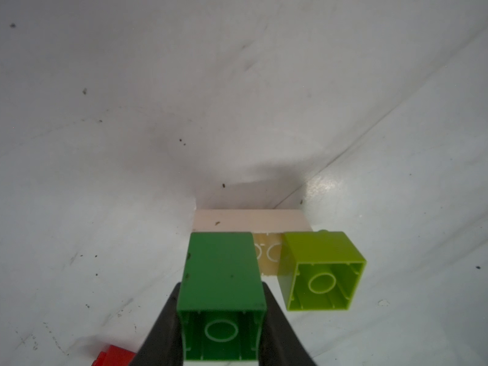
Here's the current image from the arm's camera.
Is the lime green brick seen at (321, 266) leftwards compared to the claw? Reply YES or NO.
NO
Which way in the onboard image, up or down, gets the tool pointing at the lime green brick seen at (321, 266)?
Up
